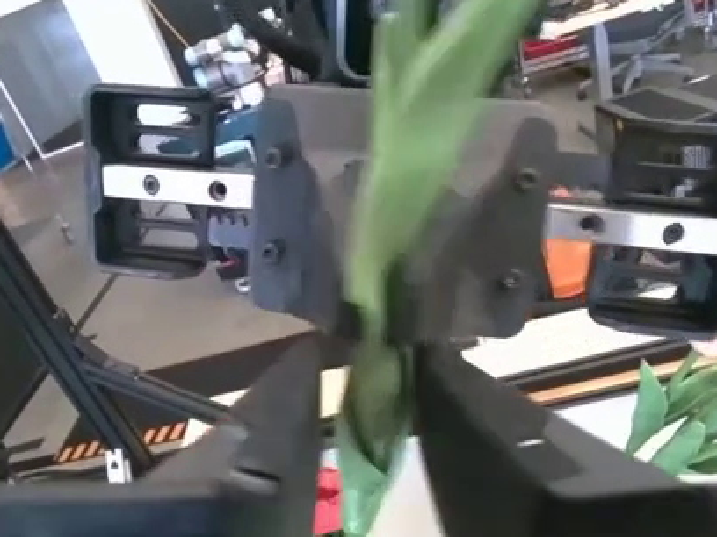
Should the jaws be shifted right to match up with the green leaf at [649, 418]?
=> Yes
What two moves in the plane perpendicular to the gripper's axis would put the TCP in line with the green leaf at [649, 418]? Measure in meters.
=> Right: 0.190 m; down: 0.152 m
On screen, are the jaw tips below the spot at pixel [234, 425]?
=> No
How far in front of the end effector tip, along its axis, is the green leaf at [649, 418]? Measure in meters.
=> 0.190 m
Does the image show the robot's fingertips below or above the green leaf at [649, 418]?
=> Above
